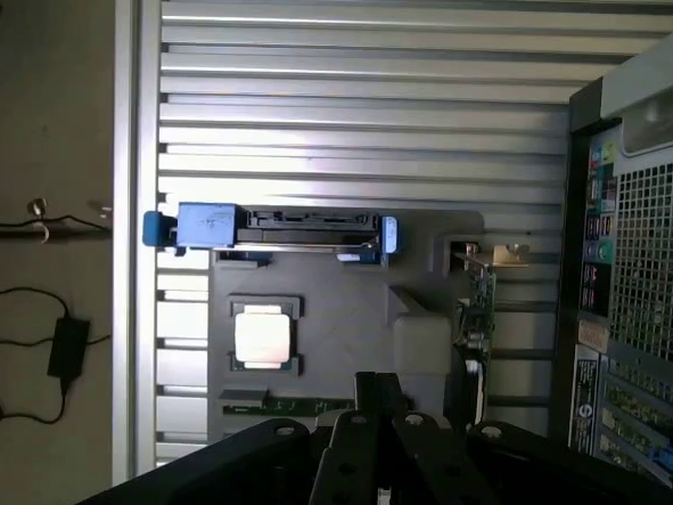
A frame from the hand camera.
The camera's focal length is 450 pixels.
depth of the ram at (287, 407): 34.4 cm
camera range to the spot at (653, 31): 34.9 cm
the spot at (329, 497) compared to the spot at (149, 440), nearer: the spot at (329, 497)
the spot at (384, 187) minus the spot at (261, 446) depth: 26.6 cm
estimated 3D distance, the ram at (287, 407) to the spot at (149, 440): 12.7 cm
